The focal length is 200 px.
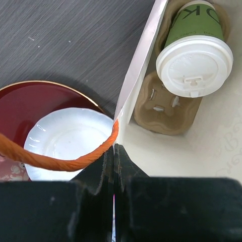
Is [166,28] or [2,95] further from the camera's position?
[2,95]

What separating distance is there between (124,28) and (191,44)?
17.2 cm

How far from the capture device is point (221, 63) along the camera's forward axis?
201 millimetres

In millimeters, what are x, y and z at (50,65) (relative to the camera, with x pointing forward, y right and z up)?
(355, -127, 100)

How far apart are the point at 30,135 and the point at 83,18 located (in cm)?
22.2

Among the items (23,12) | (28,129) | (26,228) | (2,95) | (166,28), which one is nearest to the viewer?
(26,228)

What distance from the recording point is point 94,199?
44mm

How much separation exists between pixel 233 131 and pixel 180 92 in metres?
0.074

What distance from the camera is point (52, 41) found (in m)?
0.342

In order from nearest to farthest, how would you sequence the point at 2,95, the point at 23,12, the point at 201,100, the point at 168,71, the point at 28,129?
the point at 168,71 < the point at 201,100 < the point at 23,12 < the point at 2,95 < the point at 28,129

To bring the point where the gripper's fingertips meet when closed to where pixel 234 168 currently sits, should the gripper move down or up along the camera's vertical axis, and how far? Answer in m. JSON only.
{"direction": "down", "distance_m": 0.029}

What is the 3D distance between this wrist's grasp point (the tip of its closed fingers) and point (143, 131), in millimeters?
192

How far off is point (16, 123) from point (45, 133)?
79 mm

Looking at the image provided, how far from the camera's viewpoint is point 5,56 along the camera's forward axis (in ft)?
1.146

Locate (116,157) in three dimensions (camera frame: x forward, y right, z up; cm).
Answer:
(11.1, -0.3, -2.0)

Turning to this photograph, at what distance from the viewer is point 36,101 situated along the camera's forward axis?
370mm

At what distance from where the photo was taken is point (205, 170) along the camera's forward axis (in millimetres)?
241

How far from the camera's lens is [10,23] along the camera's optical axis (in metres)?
0.333

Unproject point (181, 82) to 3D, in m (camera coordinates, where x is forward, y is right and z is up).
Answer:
(0.233, 0.071, 0.045)

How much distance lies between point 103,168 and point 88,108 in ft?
0.830

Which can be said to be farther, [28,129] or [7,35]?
[28,129]

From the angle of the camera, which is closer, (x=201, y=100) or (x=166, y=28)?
(x=166, y=28)

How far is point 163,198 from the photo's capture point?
3.2 cm

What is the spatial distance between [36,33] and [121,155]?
0.319m

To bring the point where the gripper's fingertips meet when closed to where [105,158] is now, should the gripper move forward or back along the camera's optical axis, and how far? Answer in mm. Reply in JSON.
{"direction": "back", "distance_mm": 43}

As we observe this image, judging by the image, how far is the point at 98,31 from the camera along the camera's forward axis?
1.107 ft

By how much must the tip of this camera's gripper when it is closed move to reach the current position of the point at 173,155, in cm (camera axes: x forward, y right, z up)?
(12.5, 7.8, -2.9)
